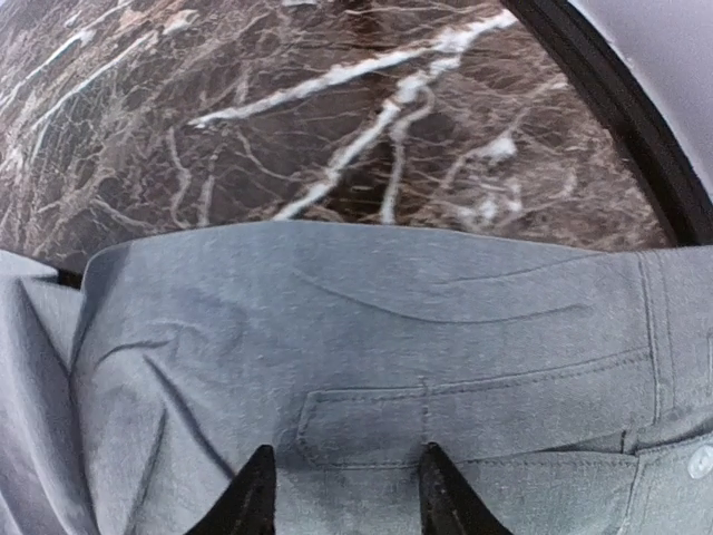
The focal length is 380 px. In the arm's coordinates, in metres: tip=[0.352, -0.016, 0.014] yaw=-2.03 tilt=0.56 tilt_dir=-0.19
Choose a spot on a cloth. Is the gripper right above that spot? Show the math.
Cloth: pixel (345, 346)
Spot straight below the gripper: (347, 461)
Offset right in the picture ≈ 0.000 m
Offset up in the picture ≈ 0.032 m
Picture right, in the arm's axes = (cos(yaw), sin(yaw)) = (cos(-2.03), sin(-2.03)) = (-0.443, -0.896)
Picture up, in the arm's axes = (-sin(yaw), cos(yaw)) = (0.896, -0.443)
Move = offset right · picture right + offset up · picture up = 0.000 · (-0.443, -0.896) + 0.032 · (0.896, -0.443) = (0.029, -0.014) m
New position = tip + move = (0.352, -0.016) + (0.029, -0.014) = (0.381, -0.030) m
Length of the move = √(0.029² + (-0.014)²) = 0.032 m
Lined up (within 0.02 m)? 0.032 ≥ 0.02, so no
